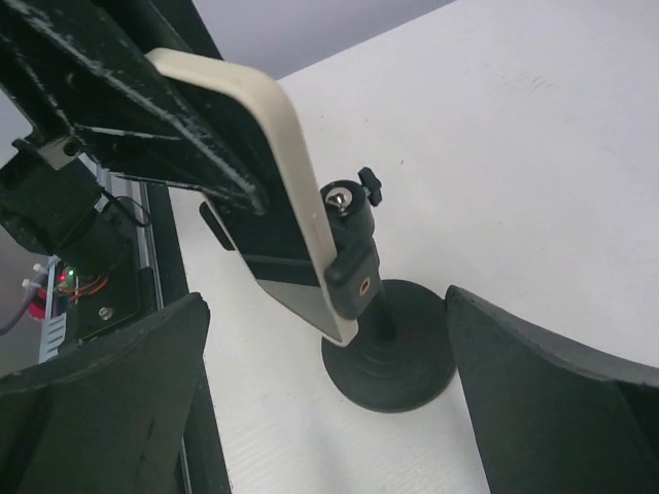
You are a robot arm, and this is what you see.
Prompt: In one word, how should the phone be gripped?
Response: Gently

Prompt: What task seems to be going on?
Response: Placing a phone in a holder

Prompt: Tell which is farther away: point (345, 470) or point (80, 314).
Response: point (80, 314)

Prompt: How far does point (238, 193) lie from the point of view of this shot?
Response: 14.5 cm

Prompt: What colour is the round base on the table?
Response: Black

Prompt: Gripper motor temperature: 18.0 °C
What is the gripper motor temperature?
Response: The gripper motor temperature is 18.0 °C.

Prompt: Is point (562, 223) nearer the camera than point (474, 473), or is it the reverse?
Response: point (474, 473)

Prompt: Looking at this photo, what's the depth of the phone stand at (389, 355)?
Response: 30.9 cm

